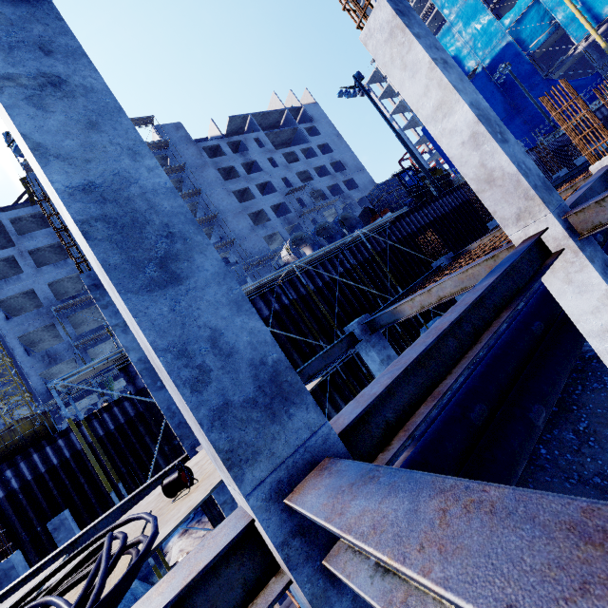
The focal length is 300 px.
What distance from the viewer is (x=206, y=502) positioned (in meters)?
9.39

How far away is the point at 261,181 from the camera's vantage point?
150 ft

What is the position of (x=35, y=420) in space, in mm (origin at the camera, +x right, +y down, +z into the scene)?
(-13822, 5993, 15656)

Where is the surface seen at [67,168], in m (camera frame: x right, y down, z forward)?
(-1.36, -0.78, 1.75)

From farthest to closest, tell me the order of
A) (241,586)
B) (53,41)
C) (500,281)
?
(500,281), (53,41), (241,586)

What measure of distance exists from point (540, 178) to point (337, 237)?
40.5 feet

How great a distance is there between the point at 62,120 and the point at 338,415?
2646mm

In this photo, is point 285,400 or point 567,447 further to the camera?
point 567,447

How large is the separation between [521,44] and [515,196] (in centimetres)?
5627

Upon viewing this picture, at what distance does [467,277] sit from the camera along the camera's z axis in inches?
225

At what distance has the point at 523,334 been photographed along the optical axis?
6926mm

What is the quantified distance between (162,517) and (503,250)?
5.69m

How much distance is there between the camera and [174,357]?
162 centimetres

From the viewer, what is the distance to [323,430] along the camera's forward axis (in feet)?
5.90

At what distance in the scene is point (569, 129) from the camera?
7445 millimetres

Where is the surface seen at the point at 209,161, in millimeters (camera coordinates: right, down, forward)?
(-13467, -20235, 43312)

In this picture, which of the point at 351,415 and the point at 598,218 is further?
the point at 598,218

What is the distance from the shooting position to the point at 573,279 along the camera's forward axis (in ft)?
14.0

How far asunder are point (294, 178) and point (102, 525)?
1967 inches

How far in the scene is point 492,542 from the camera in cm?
72

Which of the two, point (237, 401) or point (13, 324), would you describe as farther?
point (13, 324)

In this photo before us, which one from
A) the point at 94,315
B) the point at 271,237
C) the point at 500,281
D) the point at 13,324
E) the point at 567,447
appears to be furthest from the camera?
the point at 271,237

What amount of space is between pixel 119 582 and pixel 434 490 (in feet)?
4.95
